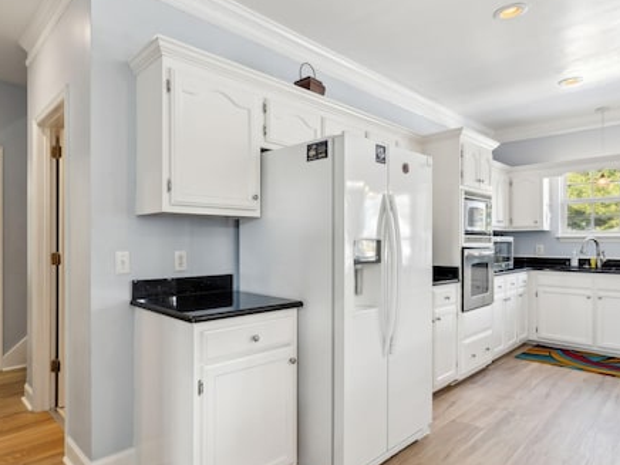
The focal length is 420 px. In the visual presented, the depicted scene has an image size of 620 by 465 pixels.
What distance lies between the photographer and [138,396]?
2.11m

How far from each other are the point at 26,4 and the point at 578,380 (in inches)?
202

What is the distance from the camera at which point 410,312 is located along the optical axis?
2.54 metres

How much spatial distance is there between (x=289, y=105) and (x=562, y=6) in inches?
73.6

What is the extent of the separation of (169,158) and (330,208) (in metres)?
0.83

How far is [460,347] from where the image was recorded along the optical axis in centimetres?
373

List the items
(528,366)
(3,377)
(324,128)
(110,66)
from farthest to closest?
(528,366) → (3,377) → (324,128) → (110,66)

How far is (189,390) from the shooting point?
1728 millimetres

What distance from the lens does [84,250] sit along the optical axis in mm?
2070

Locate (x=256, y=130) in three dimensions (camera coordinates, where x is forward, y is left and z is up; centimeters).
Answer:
(241, 32, 59)

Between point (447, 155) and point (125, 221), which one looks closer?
point (125, 221)

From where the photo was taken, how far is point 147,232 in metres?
2.23

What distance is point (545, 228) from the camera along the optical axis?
5535mm

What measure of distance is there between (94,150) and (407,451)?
95.4 inches

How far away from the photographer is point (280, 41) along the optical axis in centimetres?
302

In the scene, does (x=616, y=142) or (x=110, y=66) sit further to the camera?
(x=616, y=142)

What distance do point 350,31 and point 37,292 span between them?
2939mm

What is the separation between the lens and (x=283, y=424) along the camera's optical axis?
6.87 feet

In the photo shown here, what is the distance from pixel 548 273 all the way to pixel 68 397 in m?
4.95

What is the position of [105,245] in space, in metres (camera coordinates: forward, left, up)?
(2.06, 1.05, -0.07)

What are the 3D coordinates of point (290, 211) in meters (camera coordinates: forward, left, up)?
(2.30, 0.11, 0.12)

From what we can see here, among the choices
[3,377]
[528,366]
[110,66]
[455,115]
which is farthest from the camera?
[455,115]

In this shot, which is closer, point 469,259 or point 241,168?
point 241,168
